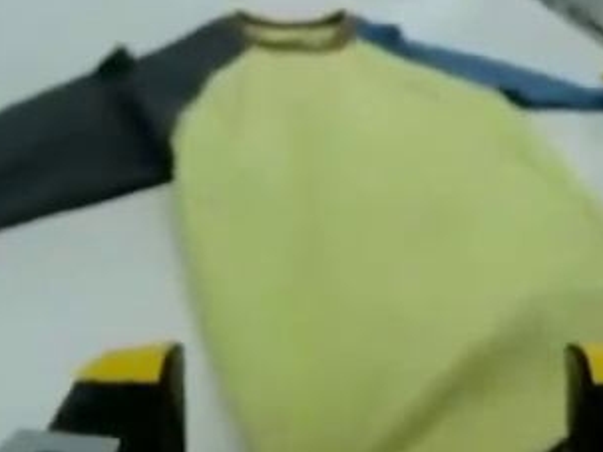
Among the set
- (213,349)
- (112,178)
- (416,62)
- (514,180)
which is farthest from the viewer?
(416,62)

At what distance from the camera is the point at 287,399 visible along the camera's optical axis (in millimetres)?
176

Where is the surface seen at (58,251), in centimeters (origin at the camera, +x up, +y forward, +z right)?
(-1.8, 20.7, -13.5)

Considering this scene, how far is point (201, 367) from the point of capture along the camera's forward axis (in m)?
0.19

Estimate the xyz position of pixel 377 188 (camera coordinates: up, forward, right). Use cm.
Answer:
(2.4, 27.1, 4.9)

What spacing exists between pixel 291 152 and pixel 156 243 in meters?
0.11

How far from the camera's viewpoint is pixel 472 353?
204mm

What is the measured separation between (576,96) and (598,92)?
5.7 cm

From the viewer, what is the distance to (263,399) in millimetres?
174

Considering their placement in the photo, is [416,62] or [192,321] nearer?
[192,321]

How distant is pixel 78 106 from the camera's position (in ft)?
0.90

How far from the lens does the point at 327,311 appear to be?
0.21 metres

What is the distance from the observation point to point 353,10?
1.573 feet

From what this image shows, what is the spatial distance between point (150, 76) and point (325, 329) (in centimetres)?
23.5

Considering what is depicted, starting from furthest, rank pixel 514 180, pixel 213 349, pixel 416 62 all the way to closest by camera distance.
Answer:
pixel 416 62, pixel 514 180, pixel 213 349

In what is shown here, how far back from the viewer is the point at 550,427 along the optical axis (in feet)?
0.59

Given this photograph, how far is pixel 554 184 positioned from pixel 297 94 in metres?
0.23

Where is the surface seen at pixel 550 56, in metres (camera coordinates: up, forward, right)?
(0.258, 0.536, 0.382)

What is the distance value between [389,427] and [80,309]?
0.16m

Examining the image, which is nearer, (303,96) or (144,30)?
(303,96)

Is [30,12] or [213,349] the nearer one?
[213,349]

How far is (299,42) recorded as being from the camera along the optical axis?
38.5 cm

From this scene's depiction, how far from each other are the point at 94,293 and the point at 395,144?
0.743 feet
